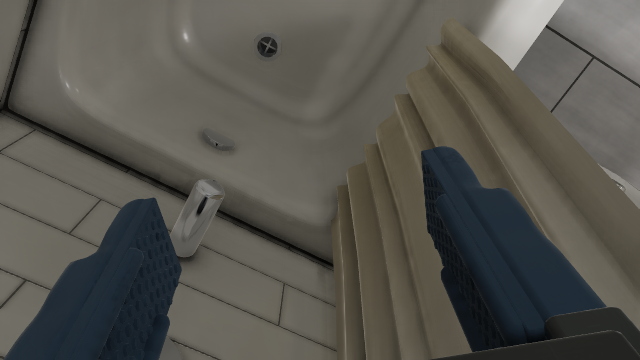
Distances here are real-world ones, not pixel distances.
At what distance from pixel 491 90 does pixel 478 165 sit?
11.4cm

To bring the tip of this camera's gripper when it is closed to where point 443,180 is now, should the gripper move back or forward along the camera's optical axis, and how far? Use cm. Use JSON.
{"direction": "back", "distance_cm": 2.6}

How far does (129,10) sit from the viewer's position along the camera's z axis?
96.0 centimetres

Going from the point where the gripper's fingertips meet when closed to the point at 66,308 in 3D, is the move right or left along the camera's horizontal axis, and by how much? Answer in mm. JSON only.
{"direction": "left", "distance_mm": 46}

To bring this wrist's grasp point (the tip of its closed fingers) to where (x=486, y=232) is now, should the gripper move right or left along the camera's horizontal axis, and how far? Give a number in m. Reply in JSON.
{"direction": "right", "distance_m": 0.043}

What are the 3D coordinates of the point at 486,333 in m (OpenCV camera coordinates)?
(0.036, 0.033, 0.105)

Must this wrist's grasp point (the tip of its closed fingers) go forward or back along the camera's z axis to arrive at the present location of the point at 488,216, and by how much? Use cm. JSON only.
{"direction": "back", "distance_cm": 4.6}

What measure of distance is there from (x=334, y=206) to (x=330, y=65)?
1.205 ft

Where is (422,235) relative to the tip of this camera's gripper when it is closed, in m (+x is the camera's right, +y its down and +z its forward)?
(0.129, 0.055, 0.427)

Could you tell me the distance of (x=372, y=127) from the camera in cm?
103.4

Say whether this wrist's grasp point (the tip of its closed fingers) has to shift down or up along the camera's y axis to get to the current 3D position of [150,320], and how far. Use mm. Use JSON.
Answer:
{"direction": "down", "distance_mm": 27}

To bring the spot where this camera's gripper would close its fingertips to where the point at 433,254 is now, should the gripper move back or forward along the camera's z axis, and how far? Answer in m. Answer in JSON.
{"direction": "forward", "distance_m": 0.384}

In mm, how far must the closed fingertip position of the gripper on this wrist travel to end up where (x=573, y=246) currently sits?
280

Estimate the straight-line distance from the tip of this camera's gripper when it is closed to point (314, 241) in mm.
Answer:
823

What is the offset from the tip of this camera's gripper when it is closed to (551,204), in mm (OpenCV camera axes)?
(196, 10, 248)

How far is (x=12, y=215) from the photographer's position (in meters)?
0.676

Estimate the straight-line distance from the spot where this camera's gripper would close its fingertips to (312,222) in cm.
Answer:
80.3

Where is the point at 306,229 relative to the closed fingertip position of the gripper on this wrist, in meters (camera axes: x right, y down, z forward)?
(-0.019, 0.086, 0.804)

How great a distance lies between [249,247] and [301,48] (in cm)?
49.2

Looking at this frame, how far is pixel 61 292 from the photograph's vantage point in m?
0.110
